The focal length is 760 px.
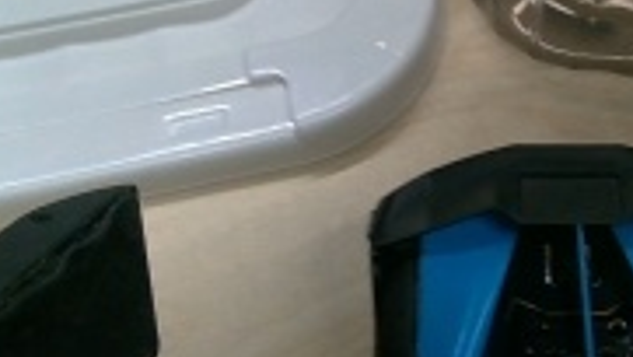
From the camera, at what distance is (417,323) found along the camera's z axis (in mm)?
99

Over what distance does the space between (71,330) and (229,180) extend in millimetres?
87

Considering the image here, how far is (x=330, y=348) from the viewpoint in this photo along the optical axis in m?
0.15

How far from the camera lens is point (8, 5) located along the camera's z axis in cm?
18.1

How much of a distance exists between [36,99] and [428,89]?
83mm

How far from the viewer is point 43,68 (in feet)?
0.58

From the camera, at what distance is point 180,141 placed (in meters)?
0.16

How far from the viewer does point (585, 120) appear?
16.3 centimetres

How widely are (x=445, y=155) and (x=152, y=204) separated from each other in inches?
2.47

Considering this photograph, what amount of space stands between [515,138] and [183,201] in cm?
7.2

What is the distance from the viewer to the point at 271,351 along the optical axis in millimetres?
152

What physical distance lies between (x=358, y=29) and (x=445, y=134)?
0.03 metres

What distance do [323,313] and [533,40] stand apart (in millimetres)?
79

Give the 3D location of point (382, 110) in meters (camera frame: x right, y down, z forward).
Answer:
(0.015, -0.015, 0.162)

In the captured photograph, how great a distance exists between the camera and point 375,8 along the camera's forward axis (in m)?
0.17

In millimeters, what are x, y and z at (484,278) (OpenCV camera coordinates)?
(22, 13, 98)

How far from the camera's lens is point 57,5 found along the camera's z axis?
0.588 feet

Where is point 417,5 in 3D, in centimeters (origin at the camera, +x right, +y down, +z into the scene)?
(2.3, -3.8, 16.6)
